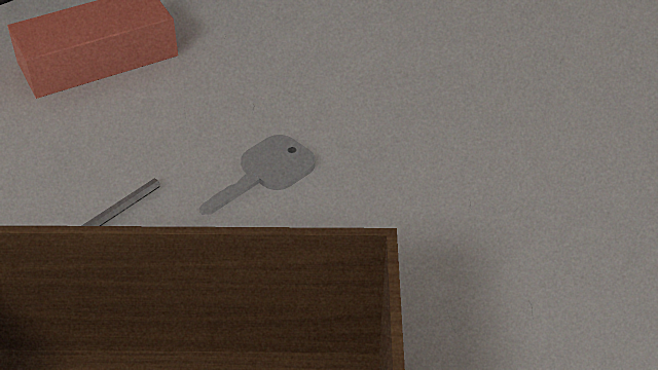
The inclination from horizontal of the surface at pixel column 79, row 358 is 0 deg.
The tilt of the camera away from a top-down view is 46 deg.
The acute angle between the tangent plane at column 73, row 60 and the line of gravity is 0 deg.
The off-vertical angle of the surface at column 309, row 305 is 0 deg.
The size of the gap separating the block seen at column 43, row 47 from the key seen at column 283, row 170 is 8.1 cm.
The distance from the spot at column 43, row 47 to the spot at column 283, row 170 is 13.1 cm.
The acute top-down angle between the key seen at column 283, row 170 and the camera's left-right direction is 45 deg.
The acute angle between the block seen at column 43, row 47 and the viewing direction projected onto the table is 62 deg.
